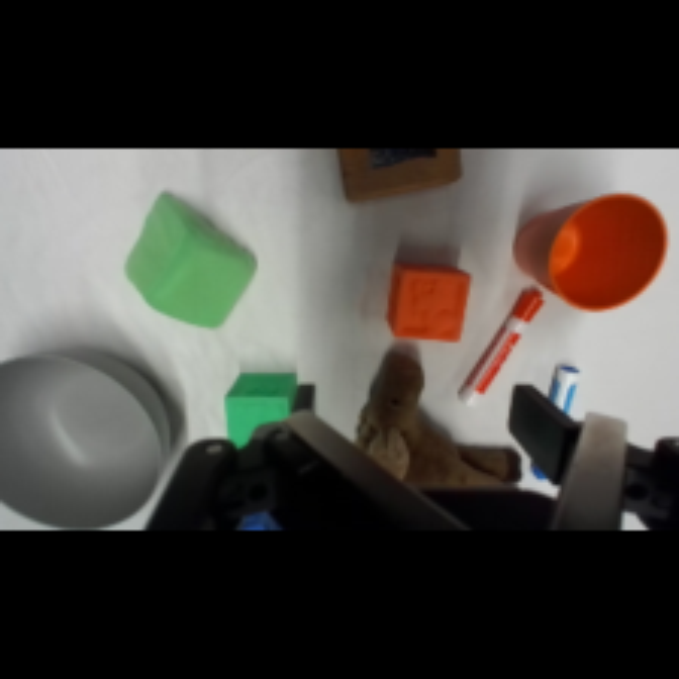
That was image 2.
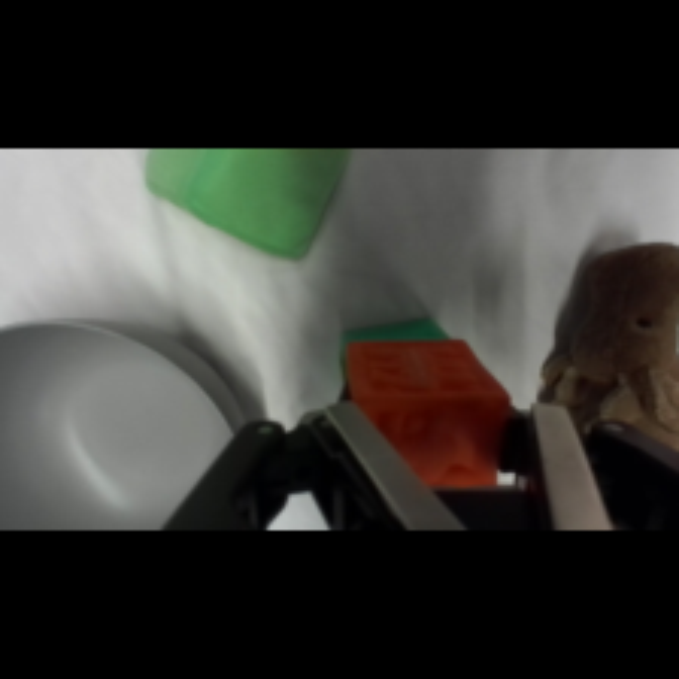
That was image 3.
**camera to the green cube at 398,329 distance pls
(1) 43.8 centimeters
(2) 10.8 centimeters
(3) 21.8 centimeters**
3

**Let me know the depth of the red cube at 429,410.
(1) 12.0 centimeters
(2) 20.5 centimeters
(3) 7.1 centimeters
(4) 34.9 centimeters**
1

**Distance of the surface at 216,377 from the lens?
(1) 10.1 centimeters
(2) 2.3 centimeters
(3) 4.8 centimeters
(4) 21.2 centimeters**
4

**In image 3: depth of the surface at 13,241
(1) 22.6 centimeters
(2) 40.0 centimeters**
1

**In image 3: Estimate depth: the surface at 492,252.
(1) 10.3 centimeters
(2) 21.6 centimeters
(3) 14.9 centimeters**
2

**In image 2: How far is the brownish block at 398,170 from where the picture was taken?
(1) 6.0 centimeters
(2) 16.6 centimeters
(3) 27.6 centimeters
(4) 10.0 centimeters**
3

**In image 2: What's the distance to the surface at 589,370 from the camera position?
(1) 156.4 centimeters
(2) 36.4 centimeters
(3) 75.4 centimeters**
2

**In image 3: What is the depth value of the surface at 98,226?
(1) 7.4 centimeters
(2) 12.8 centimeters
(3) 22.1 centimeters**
3

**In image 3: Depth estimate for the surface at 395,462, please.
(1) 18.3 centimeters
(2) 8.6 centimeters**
2

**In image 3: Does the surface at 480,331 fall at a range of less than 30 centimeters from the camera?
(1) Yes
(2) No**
1

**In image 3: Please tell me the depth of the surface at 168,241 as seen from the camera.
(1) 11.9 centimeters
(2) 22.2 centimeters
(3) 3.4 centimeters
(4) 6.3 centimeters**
2

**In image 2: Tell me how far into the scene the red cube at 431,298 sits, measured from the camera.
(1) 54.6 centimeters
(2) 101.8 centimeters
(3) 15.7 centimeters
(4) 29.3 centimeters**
4

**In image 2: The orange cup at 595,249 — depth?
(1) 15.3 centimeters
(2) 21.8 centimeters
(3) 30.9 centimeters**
3

